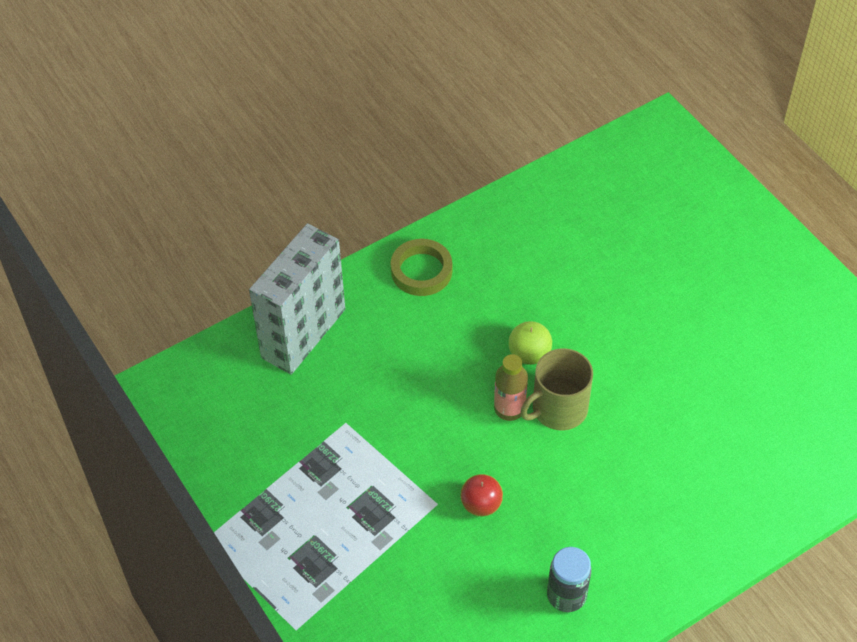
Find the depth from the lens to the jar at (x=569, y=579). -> 2.20 meters
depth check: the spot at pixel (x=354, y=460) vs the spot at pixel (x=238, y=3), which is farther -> the spot at pixel (x=238, y=3)
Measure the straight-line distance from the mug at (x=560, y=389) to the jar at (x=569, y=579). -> 0.40 meters
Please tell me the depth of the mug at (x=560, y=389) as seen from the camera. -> 2.51 meters
